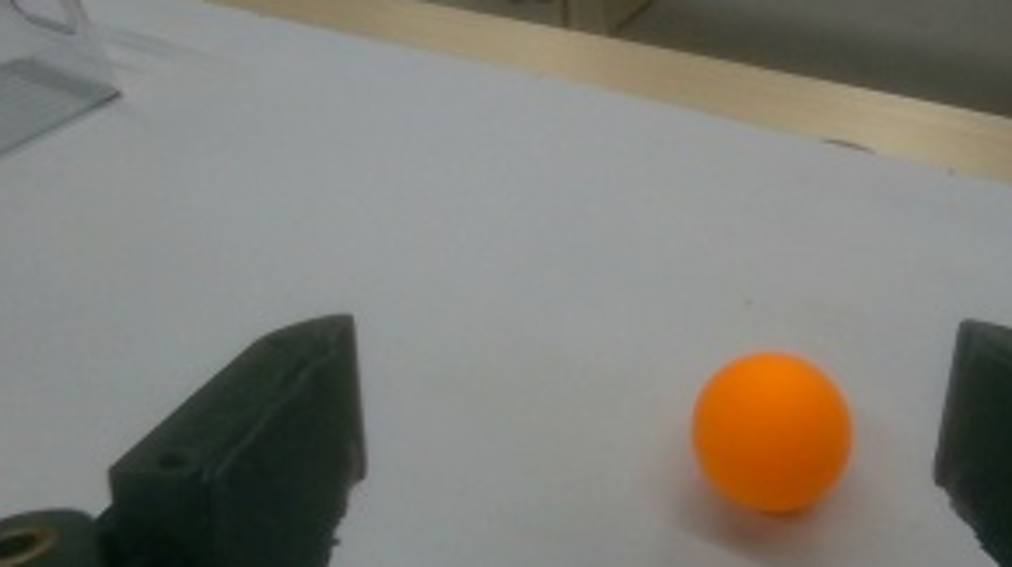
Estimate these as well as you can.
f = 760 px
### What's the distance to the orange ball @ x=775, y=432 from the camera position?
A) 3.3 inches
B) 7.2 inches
B) 7.2 inches

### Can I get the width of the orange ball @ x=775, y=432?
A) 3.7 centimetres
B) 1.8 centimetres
A) 3.7 centimetres

